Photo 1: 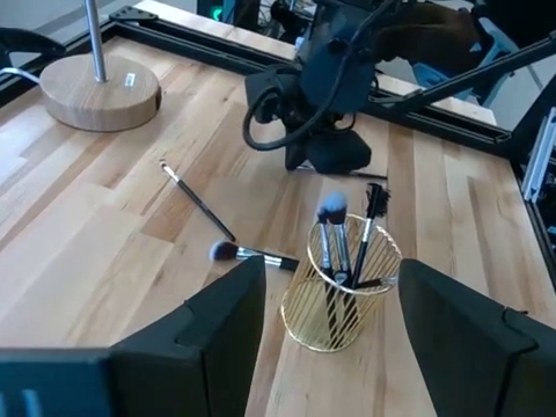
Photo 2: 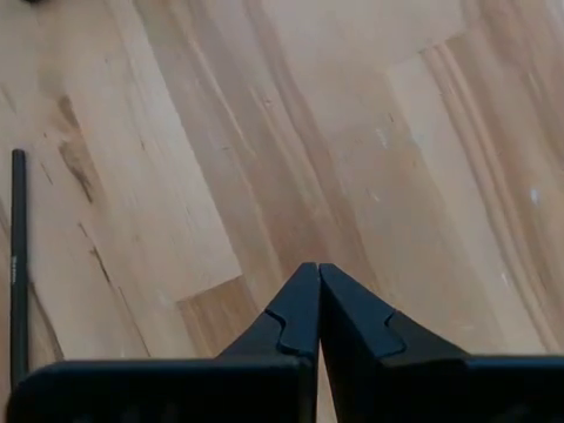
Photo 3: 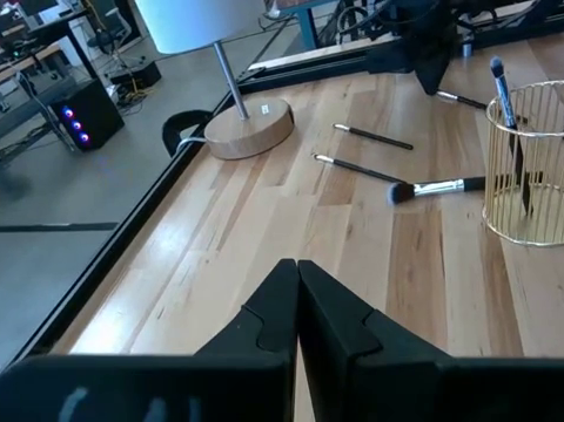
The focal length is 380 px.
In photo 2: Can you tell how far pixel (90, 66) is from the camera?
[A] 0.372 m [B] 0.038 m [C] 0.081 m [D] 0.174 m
[D] 0.174 m
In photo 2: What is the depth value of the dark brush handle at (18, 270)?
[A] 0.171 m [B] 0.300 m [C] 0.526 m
[A] 0.171 m
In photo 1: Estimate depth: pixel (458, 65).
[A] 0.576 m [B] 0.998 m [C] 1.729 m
[C] 1.729 m
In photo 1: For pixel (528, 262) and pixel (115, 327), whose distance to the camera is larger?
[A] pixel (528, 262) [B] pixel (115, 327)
[A] pixel (528, 262)
